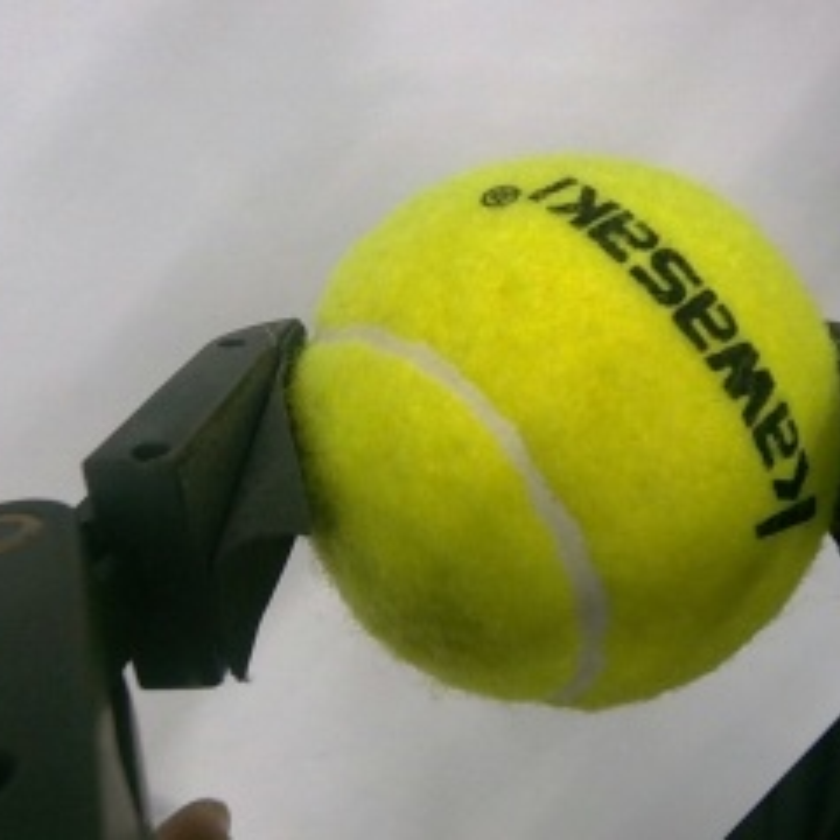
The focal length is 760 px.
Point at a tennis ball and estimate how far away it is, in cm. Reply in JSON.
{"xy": [565, 386], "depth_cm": 7.4}
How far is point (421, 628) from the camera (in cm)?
8.6
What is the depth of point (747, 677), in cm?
21.3
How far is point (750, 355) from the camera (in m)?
0.08
